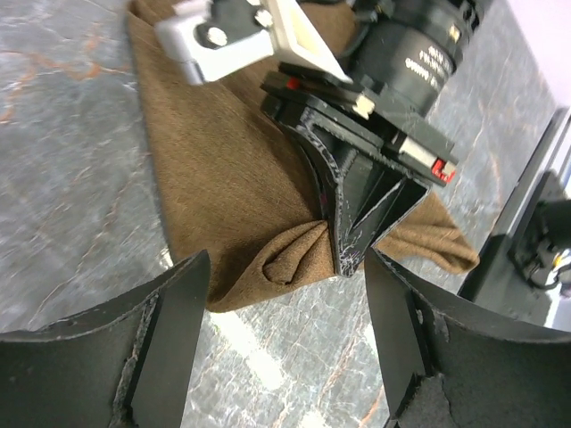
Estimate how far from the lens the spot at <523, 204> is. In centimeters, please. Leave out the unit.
43.4
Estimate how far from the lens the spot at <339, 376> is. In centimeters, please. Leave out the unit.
23.8
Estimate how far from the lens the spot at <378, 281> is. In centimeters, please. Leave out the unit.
12.7
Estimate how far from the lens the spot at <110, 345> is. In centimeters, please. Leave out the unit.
6.9
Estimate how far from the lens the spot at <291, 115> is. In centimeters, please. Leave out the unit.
16.3
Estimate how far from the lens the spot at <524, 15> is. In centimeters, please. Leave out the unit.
56.2
